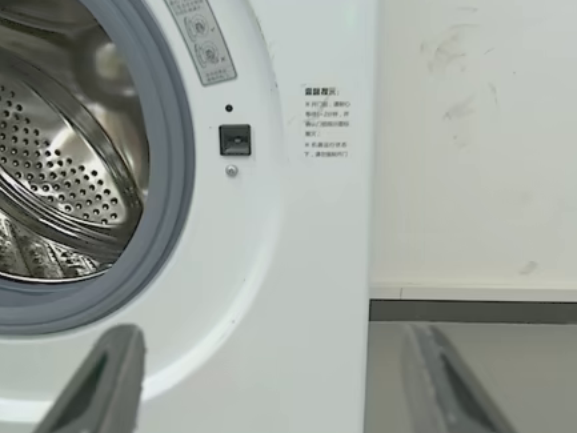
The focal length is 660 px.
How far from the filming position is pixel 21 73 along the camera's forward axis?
0.855 m

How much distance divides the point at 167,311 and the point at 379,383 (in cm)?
54.4

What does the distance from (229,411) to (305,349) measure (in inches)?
3.61

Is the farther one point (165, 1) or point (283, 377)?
point (283, 377)

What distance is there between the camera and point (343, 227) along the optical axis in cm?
47.4

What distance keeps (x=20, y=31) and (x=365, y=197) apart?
577 mm

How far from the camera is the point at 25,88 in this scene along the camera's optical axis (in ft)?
2.821

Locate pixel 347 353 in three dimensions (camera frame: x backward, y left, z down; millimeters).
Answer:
(-511, -45, 107)

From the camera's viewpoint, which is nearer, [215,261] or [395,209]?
[215,261]

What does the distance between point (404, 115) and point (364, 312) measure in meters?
0.594

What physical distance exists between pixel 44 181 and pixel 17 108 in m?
0.099

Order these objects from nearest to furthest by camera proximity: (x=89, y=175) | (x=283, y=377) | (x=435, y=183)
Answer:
(x=283, y=377) → (x=89, y=175) → (x=435, y=183)

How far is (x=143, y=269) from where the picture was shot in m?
0.520

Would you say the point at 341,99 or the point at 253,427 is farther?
the point at 253,427

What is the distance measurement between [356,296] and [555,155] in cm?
66.8

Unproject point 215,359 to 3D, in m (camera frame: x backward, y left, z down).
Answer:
(-0.524, 0.061, 0.115)

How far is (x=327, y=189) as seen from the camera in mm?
466

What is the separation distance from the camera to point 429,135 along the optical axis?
1045 mm

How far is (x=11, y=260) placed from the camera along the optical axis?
2.631 feet

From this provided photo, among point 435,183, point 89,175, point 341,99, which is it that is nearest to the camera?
point 341,99

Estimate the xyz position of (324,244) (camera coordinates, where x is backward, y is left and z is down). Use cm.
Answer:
(-48.0, -2.5, 2.0)

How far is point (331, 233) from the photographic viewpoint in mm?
477

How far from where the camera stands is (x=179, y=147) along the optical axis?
0.483 meters
